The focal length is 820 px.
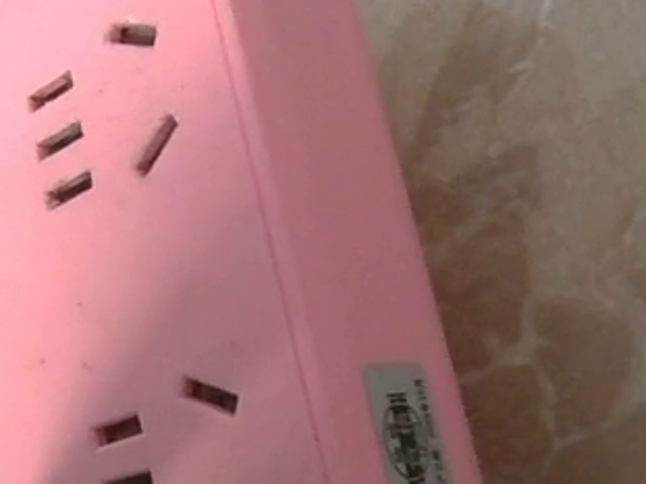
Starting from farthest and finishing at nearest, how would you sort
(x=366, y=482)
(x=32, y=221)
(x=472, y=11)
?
(x=472, y=11) > (x=32, y=221) > (x=366, y=482)

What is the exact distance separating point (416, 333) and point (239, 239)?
2.3 cm

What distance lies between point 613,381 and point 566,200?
2.6cm

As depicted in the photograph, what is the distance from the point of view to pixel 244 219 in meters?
0.08

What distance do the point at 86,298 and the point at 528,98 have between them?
6.8 cm

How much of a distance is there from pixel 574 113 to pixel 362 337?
0.05m

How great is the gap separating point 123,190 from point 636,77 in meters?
0.07

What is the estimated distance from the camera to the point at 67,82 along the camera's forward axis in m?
0.10

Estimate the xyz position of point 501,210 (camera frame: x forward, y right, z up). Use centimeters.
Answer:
(12.0, 2.6, 0.4)

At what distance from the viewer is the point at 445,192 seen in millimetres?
126

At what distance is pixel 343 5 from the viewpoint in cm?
9.8

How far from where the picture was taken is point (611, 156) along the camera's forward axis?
0.11m

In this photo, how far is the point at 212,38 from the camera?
0.08m

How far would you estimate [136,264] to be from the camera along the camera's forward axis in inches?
3.35

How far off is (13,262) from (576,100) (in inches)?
3.00

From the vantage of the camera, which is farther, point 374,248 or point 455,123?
point 455,123

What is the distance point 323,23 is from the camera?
94 millimetres

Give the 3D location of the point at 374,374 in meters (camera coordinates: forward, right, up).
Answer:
(0.080, 0.005, -0.013)

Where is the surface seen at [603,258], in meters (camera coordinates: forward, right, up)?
(0.109, 0.038, -0.002)

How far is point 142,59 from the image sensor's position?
0.289 ft

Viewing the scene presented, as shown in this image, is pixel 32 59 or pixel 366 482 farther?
pixel 32 59

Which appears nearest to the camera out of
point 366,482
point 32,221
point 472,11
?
point 366,482

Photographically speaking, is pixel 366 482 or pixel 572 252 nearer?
pixel 366 482
